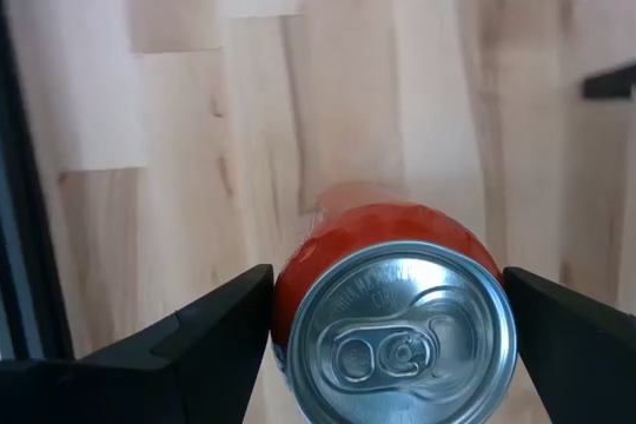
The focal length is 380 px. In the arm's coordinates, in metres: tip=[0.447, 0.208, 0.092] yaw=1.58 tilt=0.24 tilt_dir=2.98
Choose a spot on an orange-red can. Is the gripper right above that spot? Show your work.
Orange-red can: pixel (389, 317)
Spot straight below the gripper: (389, 281)
Gap right in the picture ≈ -0.003 m
Gap up in the picture ≈ -0.002 m
Picture right, in the arm's axes = (cos(yaw), sin(yaw)) = (cos(1.58), sin(1.58)) = (-0.009, 1.000)
Picture up, in the arm's axes = (-sin(yaw), cos(yaw)) = (-1.000, -0.009)
Move = gap right × picture right + gap up × picture up = -0.003 × (-0.009, 1.000) + (-0.002) × (-1.000, -0.009) = (0.002, -0.003) m
Target = tip + move = (0.447, 0.208) + (0.002, -0.003) = (0.449, 0.205) m
Distance to move = √(0.002² + (-0.003)²) = 0.004 m
Lined up (within 0.02 m)? 0.004 < 0.02, so yes
